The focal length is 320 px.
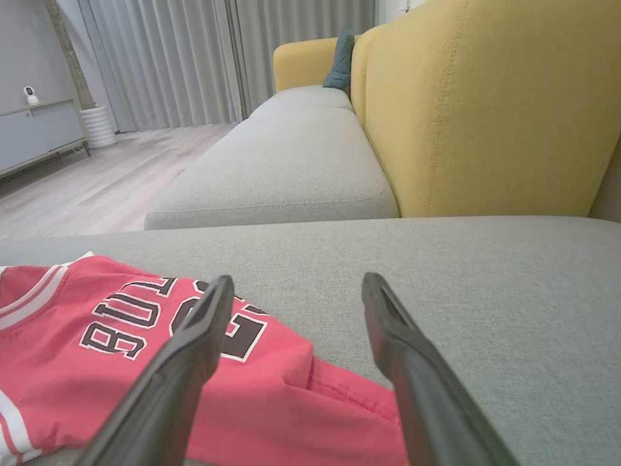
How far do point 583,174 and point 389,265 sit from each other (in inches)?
16.74

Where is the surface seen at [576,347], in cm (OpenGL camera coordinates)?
(20.7, -8.8, -24.4)

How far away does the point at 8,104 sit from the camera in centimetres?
244.6

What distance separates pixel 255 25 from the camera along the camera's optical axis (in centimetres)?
337.2

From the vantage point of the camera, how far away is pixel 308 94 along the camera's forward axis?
2125 millimetres

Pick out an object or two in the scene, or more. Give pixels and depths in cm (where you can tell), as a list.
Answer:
- yellow backrest (493, 110): 49.8 cm
- garment (138, 362)

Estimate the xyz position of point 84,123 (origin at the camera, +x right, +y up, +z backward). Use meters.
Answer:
(-2.100, 1.017, -2.890)

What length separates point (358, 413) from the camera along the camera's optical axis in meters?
0.182

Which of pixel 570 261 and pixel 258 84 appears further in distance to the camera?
pixel 258 84

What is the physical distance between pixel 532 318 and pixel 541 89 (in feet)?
1.222

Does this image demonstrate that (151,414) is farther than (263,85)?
No

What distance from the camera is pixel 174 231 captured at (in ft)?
1.665

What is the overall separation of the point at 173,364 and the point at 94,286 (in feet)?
0.948

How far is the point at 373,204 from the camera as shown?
66.0 centimetres

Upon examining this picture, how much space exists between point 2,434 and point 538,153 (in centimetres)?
71.1

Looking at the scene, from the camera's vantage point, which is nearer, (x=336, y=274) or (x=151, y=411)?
(x=151, y=411)

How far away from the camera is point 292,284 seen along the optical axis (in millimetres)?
330

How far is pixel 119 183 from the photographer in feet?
6.735
